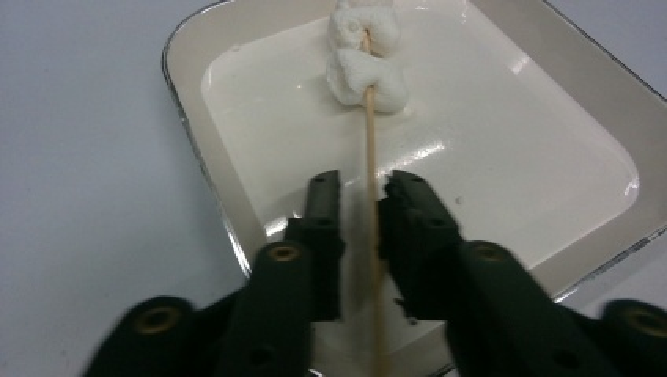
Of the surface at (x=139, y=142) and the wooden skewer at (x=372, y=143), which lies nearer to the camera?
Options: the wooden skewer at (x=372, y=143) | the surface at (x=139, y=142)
the wooden skewer at (x=372, y=143)
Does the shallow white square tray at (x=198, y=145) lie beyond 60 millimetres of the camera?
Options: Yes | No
Yes
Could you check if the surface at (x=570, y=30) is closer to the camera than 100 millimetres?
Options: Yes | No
No
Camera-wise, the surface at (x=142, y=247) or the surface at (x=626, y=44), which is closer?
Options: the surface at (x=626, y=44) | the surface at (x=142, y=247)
the surface at (x=142, y=247)
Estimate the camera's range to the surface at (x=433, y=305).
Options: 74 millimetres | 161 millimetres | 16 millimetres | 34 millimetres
74 millimetres
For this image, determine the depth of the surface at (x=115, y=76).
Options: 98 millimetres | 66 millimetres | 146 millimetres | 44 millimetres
146 millimetres
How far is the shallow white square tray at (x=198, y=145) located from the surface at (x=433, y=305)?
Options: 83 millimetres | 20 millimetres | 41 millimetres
83 millimetres
